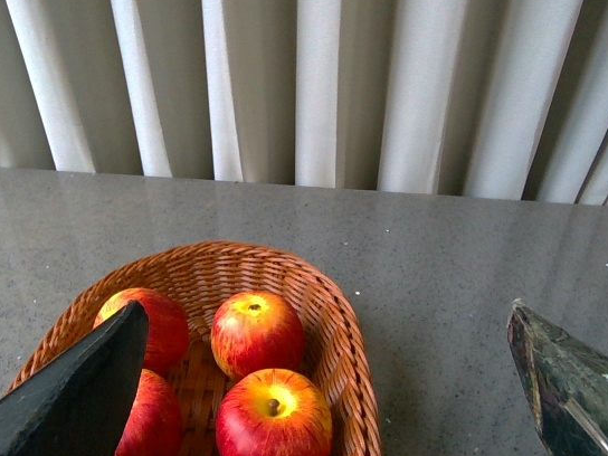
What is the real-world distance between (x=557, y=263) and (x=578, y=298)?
6.3cm

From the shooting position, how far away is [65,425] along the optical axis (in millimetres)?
68

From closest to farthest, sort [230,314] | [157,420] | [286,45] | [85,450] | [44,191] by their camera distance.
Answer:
[85,450]
[157,420]
[230,314]
[286,45]
[44,191]

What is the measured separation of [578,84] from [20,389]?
0.69m

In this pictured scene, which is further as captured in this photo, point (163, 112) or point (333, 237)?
point (163, 112)

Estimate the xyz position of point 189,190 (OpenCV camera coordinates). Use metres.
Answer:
(-0.173, -0.057, 0.667)

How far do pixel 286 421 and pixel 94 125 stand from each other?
0.59 metres

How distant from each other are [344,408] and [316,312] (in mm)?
96

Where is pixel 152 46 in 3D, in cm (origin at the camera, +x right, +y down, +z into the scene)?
(-20.1, -24.1, 57.8)

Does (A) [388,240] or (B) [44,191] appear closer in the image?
(A) [388,240]

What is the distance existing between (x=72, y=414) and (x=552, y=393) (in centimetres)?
8.5

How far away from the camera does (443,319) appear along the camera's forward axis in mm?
453

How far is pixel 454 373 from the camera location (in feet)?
1.30

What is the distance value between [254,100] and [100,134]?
0.27 meters

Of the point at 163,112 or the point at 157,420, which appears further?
the point at 163,112

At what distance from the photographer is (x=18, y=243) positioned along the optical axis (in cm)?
54.6

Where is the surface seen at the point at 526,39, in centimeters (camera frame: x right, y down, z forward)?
(26.8, -22.7, 54.2)

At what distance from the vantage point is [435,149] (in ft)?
2.05

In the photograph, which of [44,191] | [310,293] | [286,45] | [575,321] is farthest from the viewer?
[44,191]

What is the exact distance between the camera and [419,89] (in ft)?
1.91

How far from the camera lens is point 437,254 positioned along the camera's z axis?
548 millimetres

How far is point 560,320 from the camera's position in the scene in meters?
0.46

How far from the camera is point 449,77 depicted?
0.57 m
